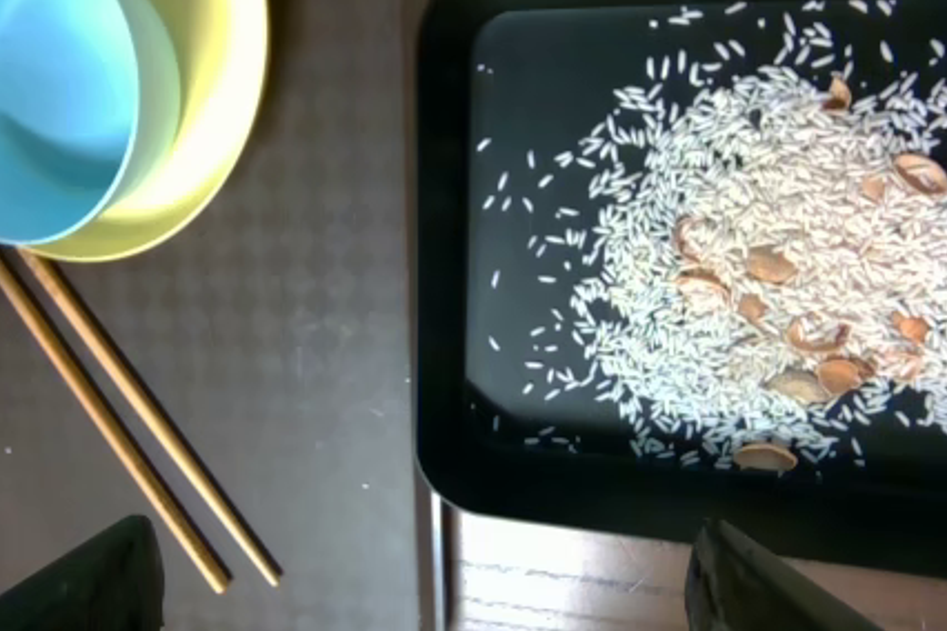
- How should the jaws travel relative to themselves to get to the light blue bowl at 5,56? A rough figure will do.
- Approximately 7 inches to the left, 2 inches up and 10 inches forward.
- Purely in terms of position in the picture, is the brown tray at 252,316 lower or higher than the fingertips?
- In the picture, the brown tray at 252,316 appears higher than the fingertips.
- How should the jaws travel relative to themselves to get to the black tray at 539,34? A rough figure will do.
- Approximately 2 inches to the right, 2 inches up and 8 inches forward.
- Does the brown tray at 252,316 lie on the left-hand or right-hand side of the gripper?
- I'd say left.
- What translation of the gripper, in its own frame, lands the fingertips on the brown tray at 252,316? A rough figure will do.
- In the gripper's own frame, the offset from the fingertips to the brown tray at 252,316 is 3 inches to the left, 2 inches down and 8 inches forward.
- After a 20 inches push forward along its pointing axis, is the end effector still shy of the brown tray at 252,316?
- No
